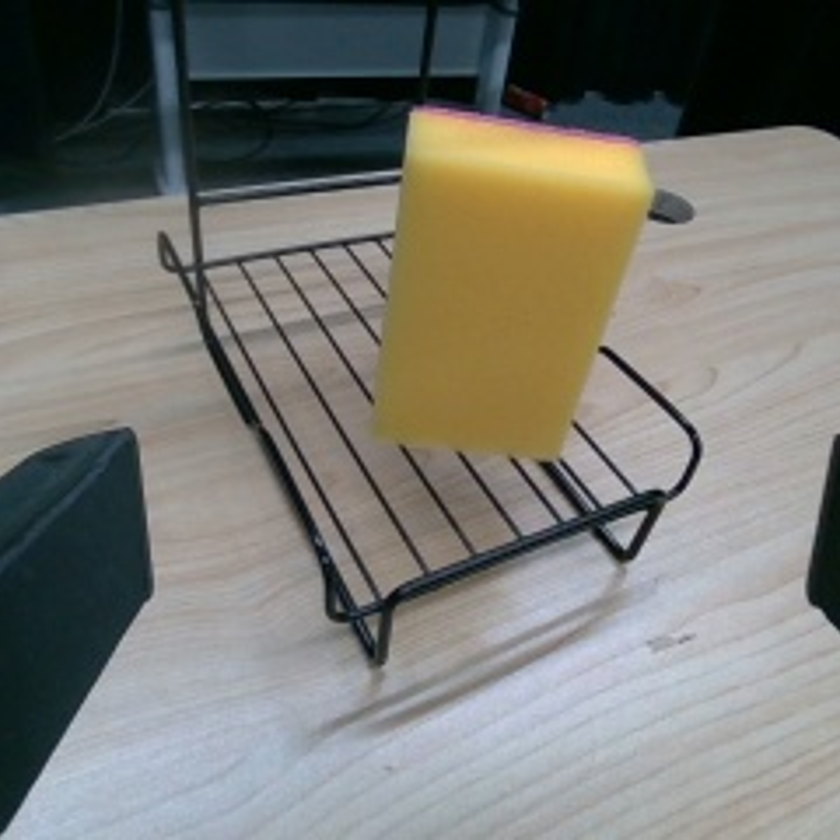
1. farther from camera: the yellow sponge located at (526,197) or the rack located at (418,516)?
the rack
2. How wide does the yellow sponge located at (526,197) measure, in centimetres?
7 centimetres
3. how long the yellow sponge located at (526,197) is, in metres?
0.11 metres
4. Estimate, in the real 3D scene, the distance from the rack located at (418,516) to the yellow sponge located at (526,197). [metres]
0.14 metres
